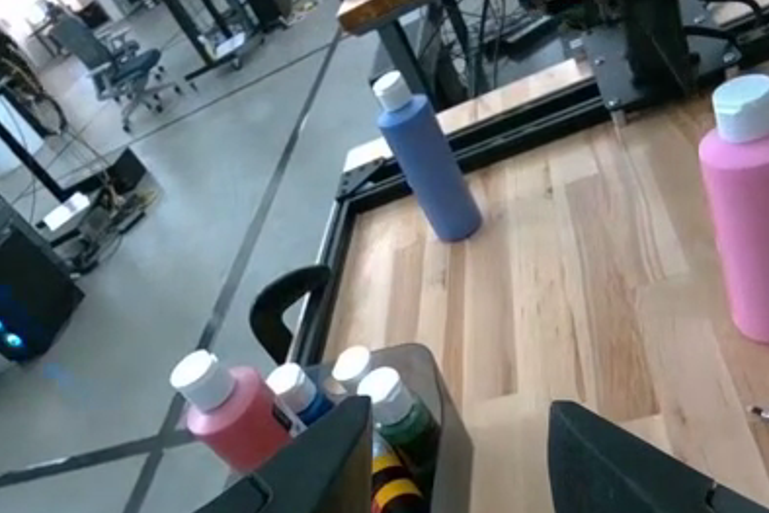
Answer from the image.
Operator: Looking at the wrist camera feed, what's the up/down separation between the pink paint bottle at (756, 157) and the gripper's pointing line in centimeters? No need to be exact. Format: JSON Count down as positive.
Robot: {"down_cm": -3}
Operator: Identify whether the white cap at (746, 102) is left or right of the gripper in the image. Format: JSON
Robot: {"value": "right"}
Operator: Horizontal alignment with the pink paint bottle at (756, 157) requires moving which way, left or right? Format: JSON
Robot: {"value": "right"}
Operator: Tell me whether the hand should shift up or down, as the wrist camera sees it, to point at the white cap at (746, 102). Format: JSON
Robot: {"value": "up"}
Operator: If the gripper moves 10 centimetres in the direction it points, is it still short of the pink paint bottle at (756, 157), or not? Format: JSON
Robot: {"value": true}
